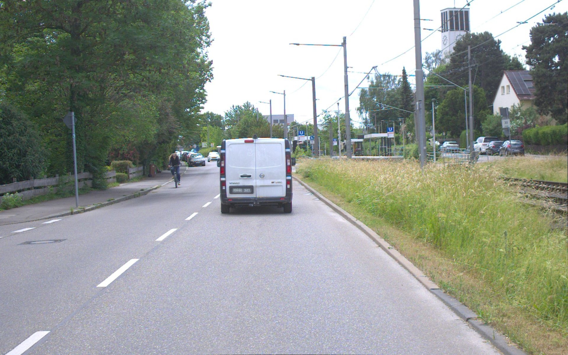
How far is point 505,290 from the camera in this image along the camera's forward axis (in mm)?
10646

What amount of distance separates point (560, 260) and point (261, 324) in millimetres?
4248

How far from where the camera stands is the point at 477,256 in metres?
12.7

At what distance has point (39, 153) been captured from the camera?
1458 inches

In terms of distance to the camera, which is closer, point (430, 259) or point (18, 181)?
point (430, 259)

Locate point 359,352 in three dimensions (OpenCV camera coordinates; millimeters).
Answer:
(595, 1362, 7783)

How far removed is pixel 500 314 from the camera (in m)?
8.97

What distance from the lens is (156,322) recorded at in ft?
30.0

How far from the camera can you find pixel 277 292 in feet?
36.6

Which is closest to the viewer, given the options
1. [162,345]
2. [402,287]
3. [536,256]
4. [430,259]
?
[162,345]

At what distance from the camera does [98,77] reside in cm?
4433

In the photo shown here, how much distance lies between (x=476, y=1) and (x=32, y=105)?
20.1 metres

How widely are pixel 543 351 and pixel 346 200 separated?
22343 mm

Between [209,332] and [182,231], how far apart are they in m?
10.8

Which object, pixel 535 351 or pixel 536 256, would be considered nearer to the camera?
pixel 535 351

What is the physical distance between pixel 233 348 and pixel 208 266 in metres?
5.69

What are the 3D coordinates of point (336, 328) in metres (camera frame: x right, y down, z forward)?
(0.47, 1.34, 8.85)

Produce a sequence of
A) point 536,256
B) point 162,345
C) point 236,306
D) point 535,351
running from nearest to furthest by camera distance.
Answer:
1. point 535,351
2. point 162,345
3. point 236,306
4. point 536,256

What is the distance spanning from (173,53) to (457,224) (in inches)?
1106

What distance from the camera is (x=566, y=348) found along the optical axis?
7482 mm

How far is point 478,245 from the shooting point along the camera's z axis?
42.9 feet

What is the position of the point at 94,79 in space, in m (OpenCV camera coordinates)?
(-7.36, -3.68, 39.70)

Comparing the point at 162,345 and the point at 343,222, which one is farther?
the point at 343,222
